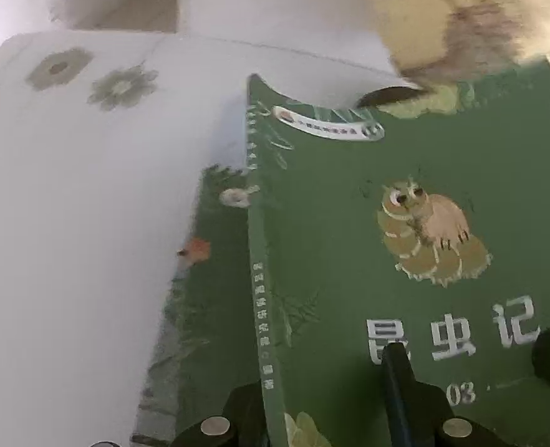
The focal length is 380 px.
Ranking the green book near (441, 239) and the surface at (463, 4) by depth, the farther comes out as the surface at (463, 4).
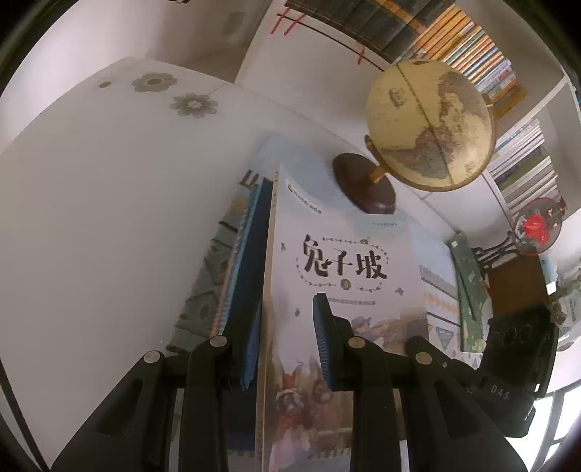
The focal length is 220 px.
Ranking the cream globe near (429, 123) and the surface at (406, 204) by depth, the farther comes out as the surface at (406, 204).
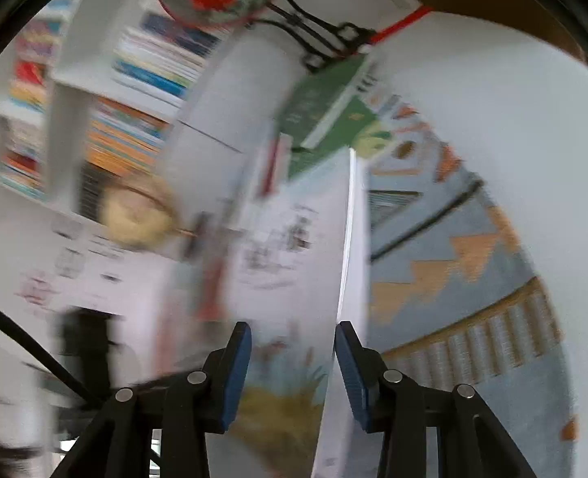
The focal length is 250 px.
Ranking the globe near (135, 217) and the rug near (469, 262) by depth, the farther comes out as the globe.
